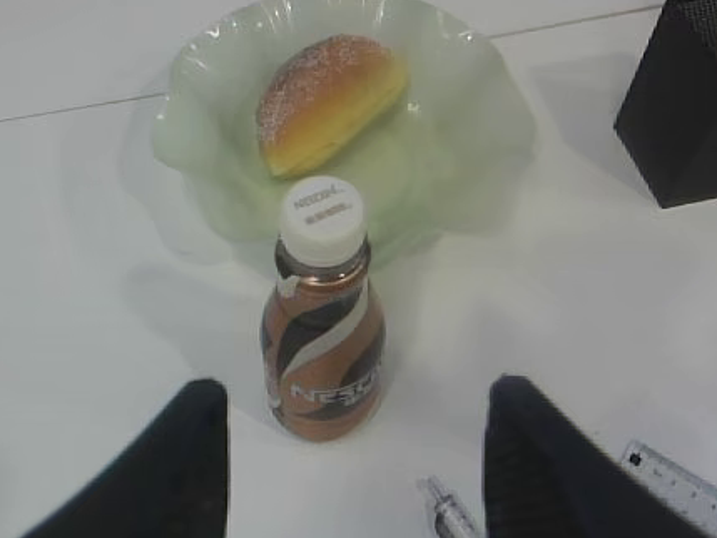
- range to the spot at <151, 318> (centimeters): 46
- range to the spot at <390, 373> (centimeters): 44
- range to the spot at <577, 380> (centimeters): 45
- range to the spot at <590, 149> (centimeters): 54
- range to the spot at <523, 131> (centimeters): 47
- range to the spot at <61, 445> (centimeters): 42
